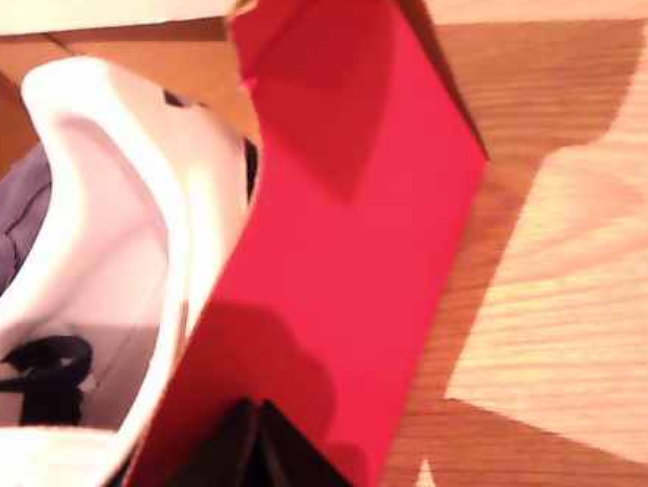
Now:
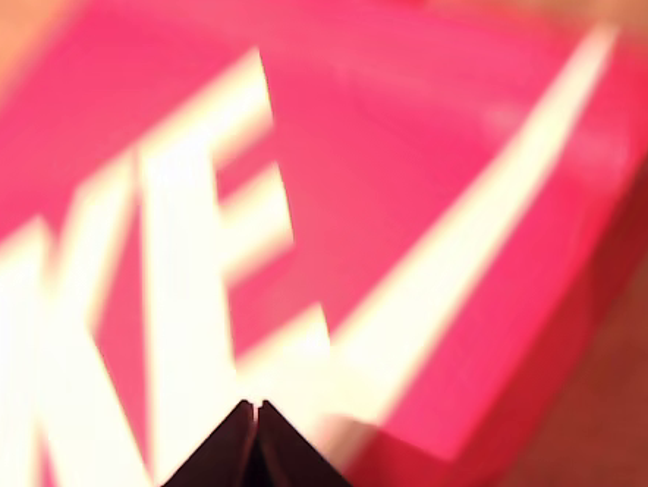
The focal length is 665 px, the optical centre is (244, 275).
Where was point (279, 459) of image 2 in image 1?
on the gripper
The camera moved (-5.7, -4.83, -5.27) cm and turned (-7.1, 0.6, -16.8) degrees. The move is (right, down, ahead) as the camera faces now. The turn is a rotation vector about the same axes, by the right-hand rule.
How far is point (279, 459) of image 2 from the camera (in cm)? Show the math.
In image 1: it moves with the camera, so can't triangulate
Depth by eye ≈ 10.3 cm
